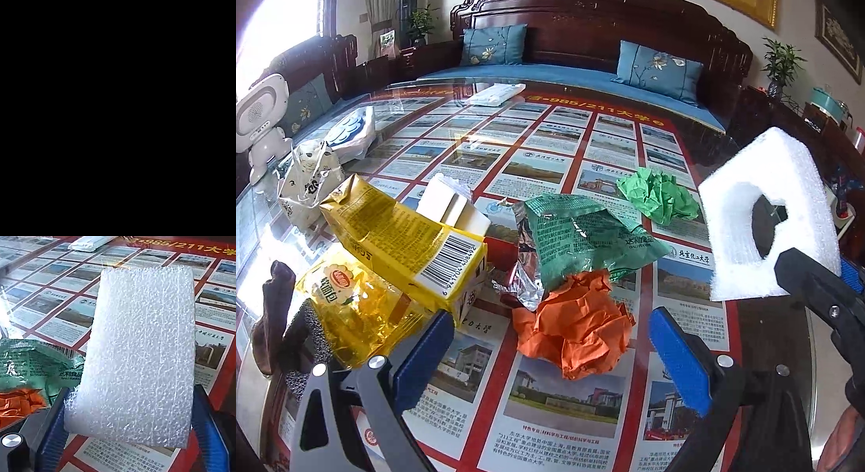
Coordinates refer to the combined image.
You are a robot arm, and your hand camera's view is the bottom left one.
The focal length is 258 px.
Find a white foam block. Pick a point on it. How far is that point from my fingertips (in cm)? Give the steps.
Where the fingertips would meet: at (130, 397), depth ≈ 12.9 cm
White foam block: at (141, 351), depth ≈ 11.1 cm
Forward = object depth - fingertip depth = 11.1 - 12.9 = -1.8 cm
Right of the fingertips ≈ 0.4 cm
Down from the fingertips ≈ -2.6 cm
Total distance = √(forward² + right² + down²) = √((-1.8)² + 0.4² + (-2.6)²) = 3.2 cm
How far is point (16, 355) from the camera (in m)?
0.21
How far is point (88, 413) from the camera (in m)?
0.10
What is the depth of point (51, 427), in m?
0.09
